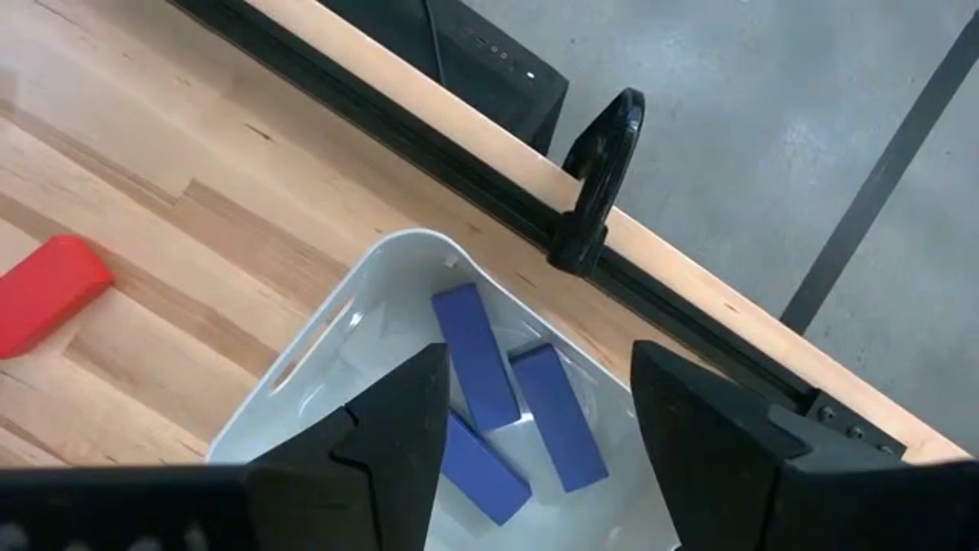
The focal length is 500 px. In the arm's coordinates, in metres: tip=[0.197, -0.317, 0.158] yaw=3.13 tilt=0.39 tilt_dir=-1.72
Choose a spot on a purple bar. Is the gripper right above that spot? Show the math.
Purple bar: pixel (539, 369)
Going straight down, the gripper lands at: (500, 320)
Gap right in the image ≈ 0.020 m
Gap up in the image ≈ -0.026 m
Image right, in the arm's axes = (cos(yaw), sin(yaw)) = (cos(3.13), sin(3.13)) = (-1.000, 0.012)
Image up, in the arm's axes = (-sin(yaw), cos(yaw)) = (-0.012, -1.000)
Move = gap right * image right + gap up * image up = 0.020 * (-1.000, 0.012) + (-0.026) * (-0.012, -1.000) = (-0.020, 0.026) m
Target = tip + move = (0.197, -0.317) + (-0.020, 0.026) = (0.177, -0.291) m
Distance to move = sqrt((-0.020)^2 + 0.026^2) = 0.033 m
Lined up (within 0.02 m)? 0.033 >= 0.02, so no
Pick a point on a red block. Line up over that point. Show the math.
Red block: pixel (55, 282)
Going straight down, the gripper lands at: (500, 320)
Gap right in the image ≈ -0.224 m
Gap up in the image ≈ 0.018 m
Image right, in the arm's axes = (cos(yaw), sin(yaw)) = (cos(3.13), sin(3.13)) = (-1.000, 0.012)
Image up, in the arm's axes = (-sin(yaw), cos(yaw)) = (-0.012, -1.000)
Move = gap right * image right + gap up * image up = -0.224 * (-1.000, 0.012) + 0.018 * (-0.012, -1.000) = (0.224, -0.021) m
Target = tip + move = (0.197, -0.317) + (0.224, -0.021) = (0.421, -0.338) m
Distance to move = sqrt(0.224^2 + (-0.021)^2) = 0.225 m
Lined up to begin with (within 0.02 m)? 0.225 >= 0.02, so no
